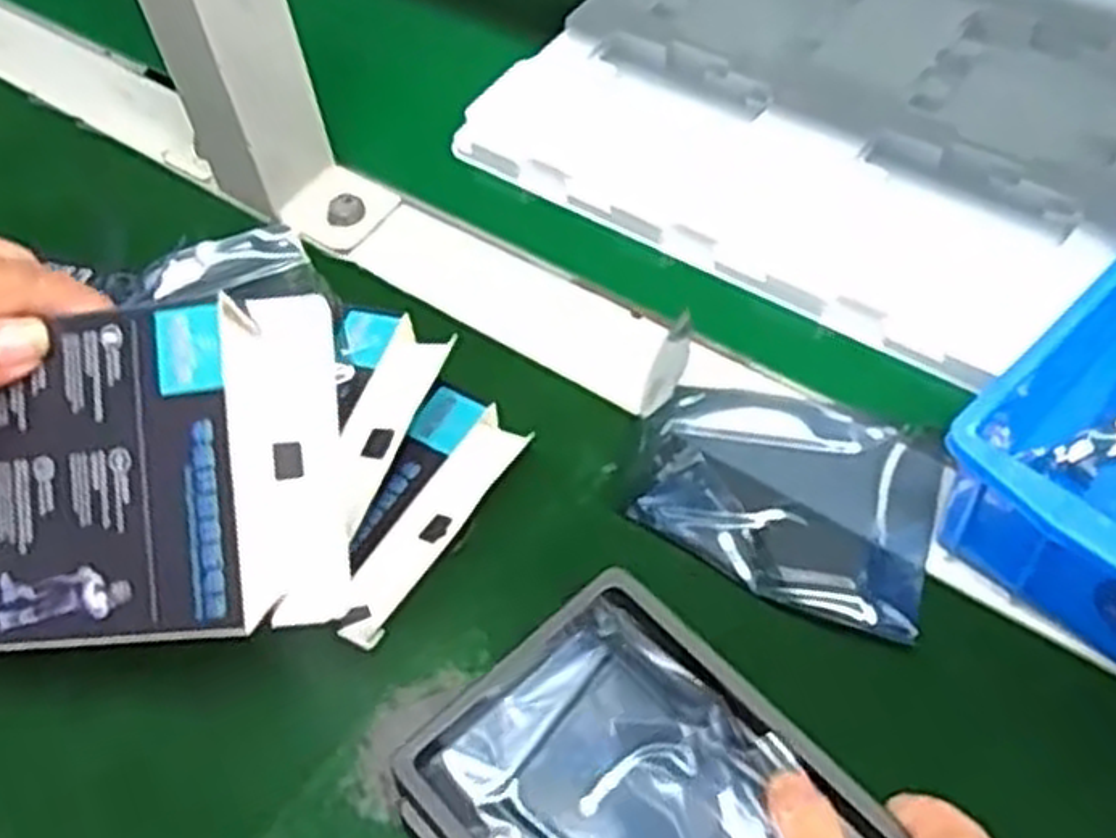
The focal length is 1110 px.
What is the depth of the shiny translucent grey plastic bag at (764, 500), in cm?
38.7
